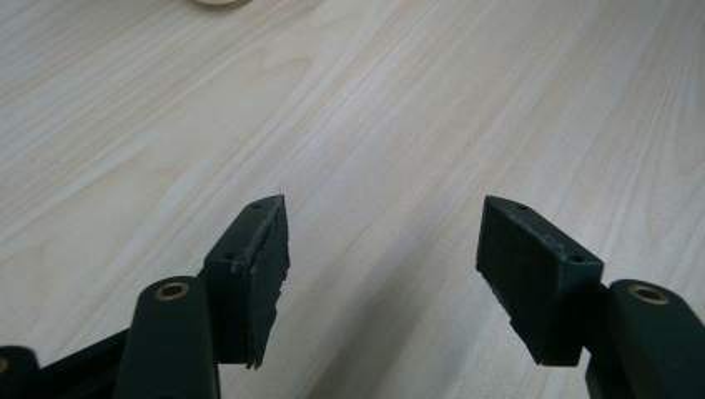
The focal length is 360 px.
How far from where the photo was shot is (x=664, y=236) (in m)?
0.145

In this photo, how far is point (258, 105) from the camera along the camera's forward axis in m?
0.163

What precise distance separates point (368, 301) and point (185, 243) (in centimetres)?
7.2

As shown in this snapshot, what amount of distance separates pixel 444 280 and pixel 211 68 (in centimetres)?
14.1

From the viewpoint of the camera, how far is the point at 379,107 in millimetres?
165

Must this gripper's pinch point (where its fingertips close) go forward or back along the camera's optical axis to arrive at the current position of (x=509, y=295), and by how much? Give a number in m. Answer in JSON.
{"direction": "back", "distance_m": 0.027}

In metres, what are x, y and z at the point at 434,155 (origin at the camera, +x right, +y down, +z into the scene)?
(0.035, -0.019, 0.156)

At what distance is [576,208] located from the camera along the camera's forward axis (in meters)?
0.148

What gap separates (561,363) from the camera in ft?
0.242

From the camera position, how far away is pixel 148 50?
0.567 feet

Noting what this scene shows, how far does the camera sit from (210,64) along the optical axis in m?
0.171

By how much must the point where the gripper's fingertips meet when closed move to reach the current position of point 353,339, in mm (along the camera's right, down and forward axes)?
(-9, 41, 11)

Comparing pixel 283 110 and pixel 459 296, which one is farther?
pixel 283 110

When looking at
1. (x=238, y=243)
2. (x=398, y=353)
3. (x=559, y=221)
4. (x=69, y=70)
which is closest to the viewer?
(x=238, y=243)

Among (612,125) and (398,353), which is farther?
(612,125)

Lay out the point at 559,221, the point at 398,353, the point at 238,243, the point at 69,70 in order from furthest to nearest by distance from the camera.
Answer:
the point at 69,70
the point at 559,221
the point at 398,353
the point at 238,243

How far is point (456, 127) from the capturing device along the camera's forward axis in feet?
0.533

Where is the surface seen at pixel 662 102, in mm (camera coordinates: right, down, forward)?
(150, -47, 173)

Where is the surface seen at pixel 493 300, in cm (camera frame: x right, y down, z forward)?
(5.1, 3.7, 13.2)

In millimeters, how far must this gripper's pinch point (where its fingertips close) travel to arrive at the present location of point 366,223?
29

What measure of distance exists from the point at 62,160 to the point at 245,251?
0.420ft

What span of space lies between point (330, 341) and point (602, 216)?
12.0cm

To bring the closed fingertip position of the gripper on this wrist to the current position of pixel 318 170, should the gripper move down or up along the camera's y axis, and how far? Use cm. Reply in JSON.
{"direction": "up", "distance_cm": 2.0}

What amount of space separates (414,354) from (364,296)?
0.026 m

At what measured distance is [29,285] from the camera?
12.7cm

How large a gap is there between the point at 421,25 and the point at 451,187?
0.307 ft

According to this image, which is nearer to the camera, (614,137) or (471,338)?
(471,338)
